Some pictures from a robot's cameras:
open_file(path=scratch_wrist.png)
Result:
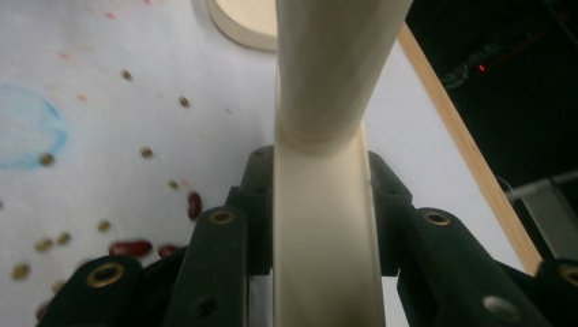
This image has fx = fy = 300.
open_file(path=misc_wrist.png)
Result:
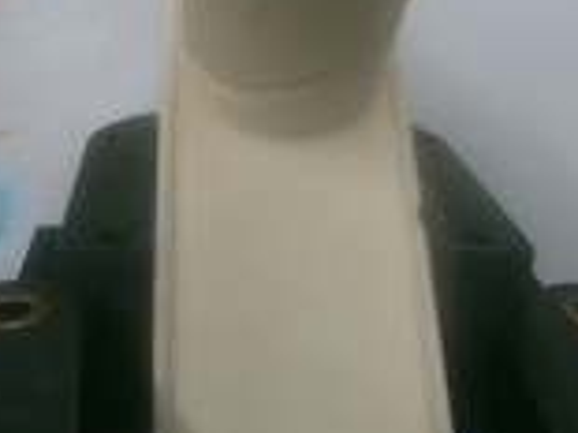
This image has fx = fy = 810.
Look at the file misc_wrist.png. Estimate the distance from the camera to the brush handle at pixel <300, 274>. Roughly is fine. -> ~8 cm.
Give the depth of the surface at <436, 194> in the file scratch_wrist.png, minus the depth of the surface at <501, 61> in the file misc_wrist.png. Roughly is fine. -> 4 cm.
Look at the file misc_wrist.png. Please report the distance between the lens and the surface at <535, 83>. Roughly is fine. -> ~24 cm.
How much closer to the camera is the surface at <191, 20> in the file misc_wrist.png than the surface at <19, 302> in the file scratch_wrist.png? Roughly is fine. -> 3 cm.
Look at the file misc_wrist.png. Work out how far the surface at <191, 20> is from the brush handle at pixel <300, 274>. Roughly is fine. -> ~3 cm.
